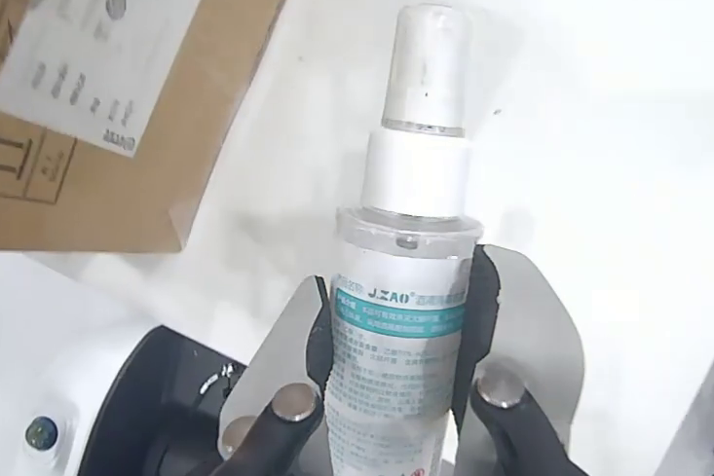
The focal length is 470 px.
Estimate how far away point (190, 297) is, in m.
0.309
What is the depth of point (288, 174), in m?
0.288
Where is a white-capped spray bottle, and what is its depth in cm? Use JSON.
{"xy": [405, 250], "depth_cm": 10.7}
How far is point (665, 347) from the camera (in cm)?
25.3
